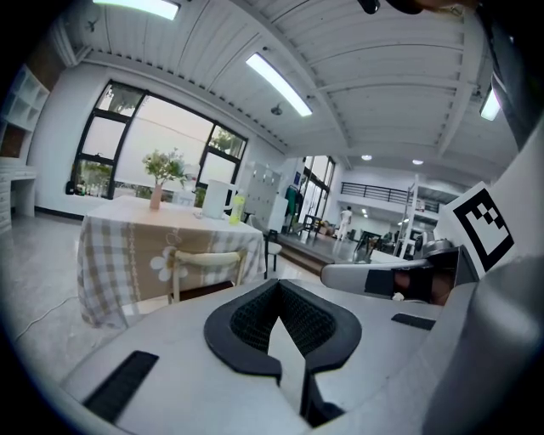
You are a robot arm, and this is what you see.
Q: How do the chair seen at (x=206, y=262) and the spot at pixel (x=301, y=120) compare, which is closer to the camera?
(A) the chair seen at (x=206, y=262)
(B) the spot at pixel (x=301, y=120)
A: A
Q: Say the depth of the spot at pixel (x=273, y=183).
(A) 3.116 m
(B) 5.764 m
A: A
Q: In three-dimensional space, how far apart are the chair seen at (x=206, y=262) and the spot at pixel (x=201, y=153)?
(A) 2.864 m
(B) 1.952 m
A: A
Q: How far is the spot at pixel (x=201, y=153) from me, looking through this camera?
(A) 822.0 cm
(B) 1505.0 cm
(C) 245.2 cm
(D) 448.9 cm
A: C
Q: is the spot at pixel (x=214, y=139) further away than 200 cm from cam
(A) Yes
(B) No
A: A
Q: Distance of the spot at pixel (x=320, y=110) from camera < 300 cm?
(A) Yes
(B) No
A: A
